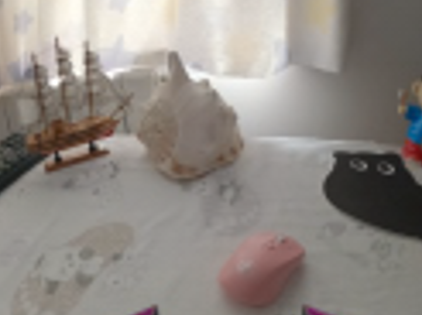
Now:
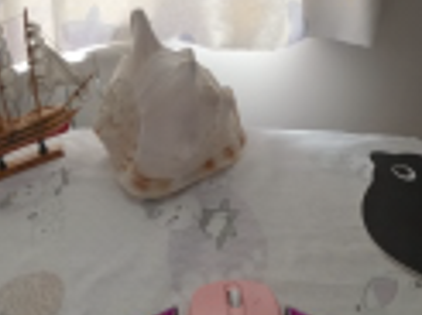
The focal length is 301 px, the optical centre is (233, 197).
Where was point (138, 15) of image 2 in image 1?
[174, 56]
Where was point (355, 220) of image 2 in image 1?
[319, 192]
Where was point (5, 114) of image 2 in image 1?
[65, 119]
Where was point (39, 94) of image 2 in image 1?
[94, 106]
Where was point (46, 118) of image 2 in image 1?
[98, 124]
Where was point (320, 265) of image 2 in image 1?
[295, 214]
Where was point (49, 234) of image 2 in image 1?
[114, 201]
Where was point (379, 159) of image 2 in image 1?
[340, 156]
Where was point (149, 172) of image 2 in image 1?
[183, 162]
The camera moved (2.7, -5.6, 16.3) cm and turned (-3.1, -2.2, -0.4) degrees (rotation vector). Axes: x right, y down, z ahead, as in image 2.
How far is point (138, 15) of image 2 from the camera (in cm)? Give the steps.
In image 1: (174, 56)
Lens distortion: too large to triangulate
Depth ≈ 27.4 cm
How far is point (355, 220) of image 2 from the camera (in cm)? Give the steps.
In image 1: (319, 192)
Lens distortion: too large to triangulate
Depth ≈ 28.8 cm
